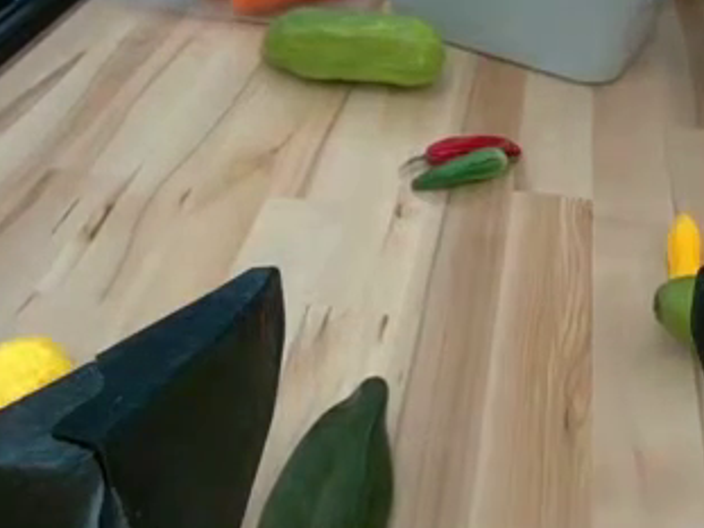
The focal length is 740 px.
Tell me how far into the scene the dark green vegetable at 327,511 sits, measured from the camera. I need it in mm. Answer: ~240 mm
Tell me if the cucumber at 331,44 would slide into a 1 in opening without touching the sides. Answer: No
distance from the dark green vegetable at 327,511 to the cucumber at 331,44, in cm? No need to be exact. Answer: ~30 cm
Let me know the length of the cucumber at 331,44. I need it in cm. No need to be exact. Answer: ~12 cm
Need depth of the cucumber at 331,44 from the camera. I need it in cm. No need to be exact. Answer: ~47 cm
